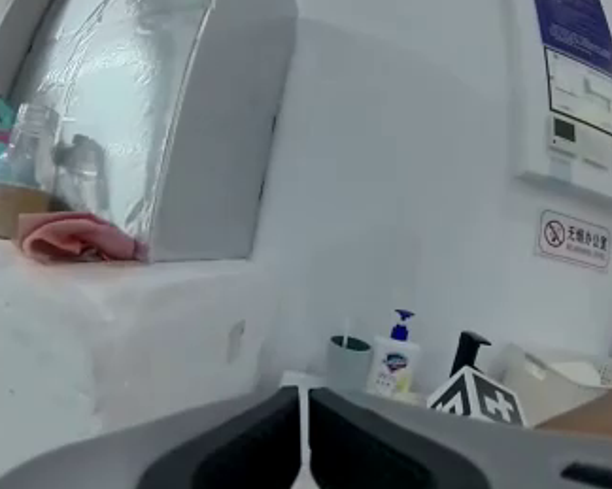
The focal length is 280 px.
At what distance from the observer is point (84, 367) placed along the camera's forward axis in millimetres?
157

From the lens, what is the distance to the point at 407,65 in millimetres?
648

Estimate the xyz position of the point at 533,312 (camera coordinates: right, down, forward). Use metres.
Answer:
(0.560, 0.164, 0.581)

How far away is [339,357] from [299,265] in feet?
0.79

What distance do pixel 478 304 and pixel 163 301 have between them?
2.142ft

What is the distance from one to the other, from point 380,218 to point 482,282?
28.7 centimetres

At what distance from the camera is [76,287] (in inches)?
6.63

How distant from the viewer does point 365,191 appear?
0.65 metres

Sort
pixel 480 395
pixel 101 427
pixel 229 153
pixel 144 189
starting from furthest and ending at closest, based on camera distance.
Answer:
1. pixel 229 153
2. pixel 144 189
3. pixel 480 395
4. pixel 101 427

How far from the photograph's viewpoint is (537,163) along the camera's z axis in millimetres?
557

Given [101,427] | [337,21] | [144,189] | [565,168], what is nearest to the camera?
[101,427]

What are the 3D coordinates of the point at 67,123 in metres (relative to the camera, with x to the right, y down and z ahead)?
(-0.345, -0.178, 0.324)

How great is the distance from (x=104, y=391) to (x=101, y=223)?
17.7cm

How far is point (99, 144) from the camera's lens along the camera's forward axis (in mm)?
313

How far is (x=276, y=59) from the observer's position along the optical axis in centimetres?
59.1

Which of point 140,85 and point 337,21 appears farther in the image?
point 337,21

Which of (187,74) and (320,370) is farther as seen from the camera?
(320,370)

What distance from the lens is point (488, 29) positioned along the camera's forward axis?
624 mm

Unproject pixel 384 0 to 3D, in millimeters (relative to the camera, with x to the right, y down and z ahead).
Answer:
(225, -704, 663)

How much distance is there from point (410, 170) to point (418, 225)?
13.0cm

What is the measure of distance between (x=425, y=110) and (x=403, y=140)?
105 mm

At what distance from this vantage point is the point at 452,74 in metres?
0.63

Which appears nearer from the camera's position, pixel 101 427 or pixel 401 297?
pixel 101 427
